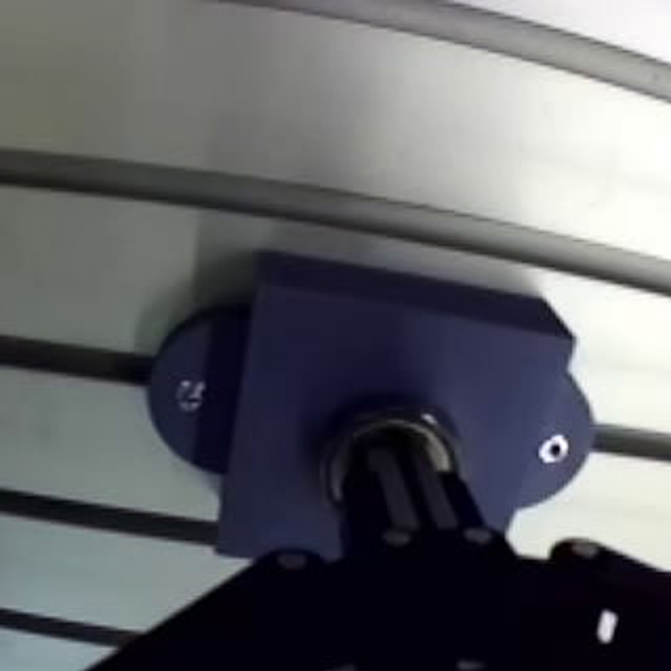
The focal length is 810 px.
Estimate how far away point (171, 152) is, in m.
0.182
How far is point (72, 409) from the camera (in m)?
0.216
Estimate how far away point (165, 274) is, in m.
0.198
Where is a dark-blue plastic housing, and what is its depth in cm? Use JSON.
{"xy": [364, 348], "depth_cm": 17.9}
